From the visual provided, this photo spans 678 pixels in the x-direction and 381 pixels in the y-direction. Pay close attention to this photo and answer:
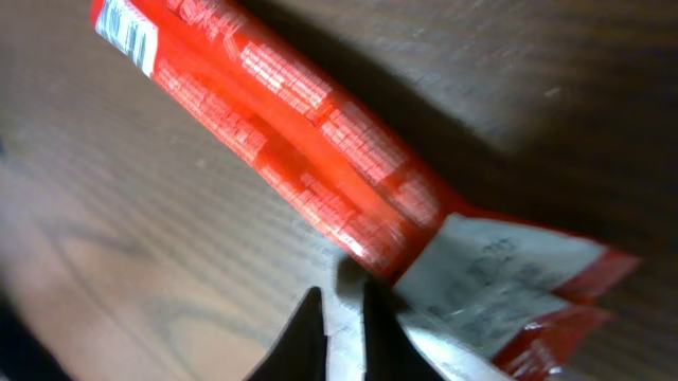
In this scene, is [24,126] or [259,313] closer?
[259,313]

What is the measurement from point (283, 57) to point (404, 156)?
0.109 feet

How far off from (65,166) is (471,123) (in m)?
0.186

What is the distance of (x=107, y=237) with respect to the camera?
0.547 feet

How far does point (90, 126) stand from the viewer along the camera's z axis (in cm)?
14.1

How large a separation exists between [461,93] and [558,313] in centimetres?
4.5

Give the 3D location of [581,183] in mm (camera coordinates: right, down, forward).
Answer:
(45, -1, 63)

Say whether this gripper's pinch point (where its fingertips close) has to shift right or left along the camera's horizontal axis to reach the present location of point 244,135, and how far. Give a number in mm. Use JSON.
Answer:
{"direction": "left", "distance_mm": 21}

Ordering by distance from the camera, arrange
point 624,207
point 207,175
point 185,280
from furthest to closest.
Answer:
point 185,280
point 207,175
point 624,207

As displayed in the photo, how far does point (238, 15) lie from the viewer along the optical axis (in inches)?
3.04

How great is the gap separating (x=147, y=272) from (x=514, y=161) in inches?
6.20

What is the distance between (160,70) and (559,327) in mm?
107

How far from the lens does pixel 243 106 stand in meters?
0.080

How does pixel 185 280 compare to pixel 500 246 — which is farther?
pixel 185 280

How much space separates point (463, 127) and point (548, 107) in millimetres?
15

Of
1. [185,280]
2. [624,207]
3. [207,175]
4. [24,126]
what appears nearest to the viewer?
[624,207]

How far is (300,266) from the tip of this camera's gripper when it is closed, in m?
0.019

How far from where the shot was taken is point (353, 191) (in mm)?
72

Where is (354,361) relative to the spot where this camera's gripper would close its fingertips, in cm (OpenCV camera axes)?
(0.6, 1.9, 1.3)

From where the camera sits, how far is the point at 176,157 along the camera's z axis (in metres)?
0.119

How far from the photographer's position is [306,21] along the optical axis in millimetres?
79

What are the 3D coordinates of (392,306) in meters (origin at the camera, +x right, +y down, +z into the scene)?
(0.015, 0.031, 0.092)

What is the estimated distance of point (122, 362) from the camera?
0.213 metres

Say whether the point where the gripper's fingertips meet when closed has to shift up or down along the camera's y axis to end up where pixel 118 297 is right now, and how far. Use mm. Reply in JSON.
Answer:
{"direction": "down", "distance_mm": 24}

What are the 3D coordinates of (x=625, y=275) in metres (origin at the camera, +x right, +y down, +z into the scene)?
(0.054, 0.016, 0.064)

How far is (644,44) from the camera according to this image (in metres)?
0.053

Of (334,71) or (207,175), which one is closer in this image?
(334,71)
